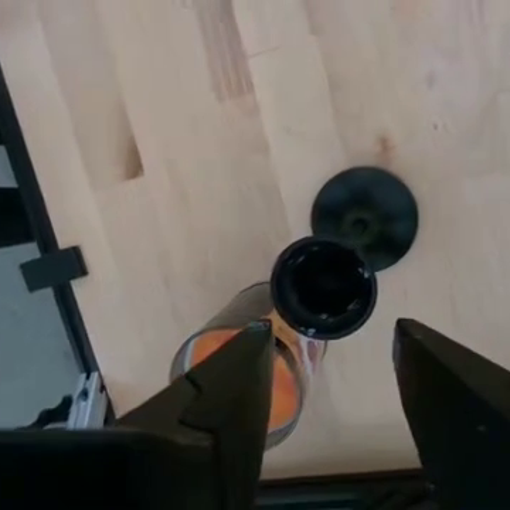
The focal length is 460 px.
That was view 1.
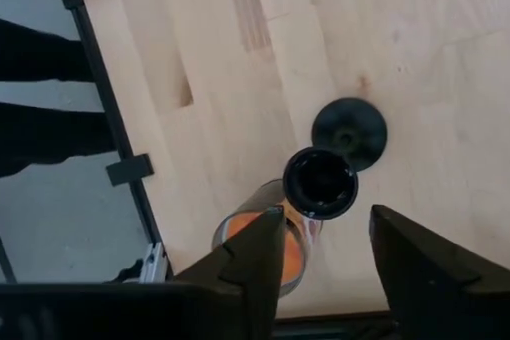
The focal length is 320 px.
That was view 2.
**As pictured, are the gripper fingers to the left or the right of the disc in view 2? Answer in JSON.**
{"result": "left"}

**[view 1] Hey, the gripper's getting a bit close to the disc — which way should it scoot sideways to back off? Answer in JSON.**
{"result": "left"}

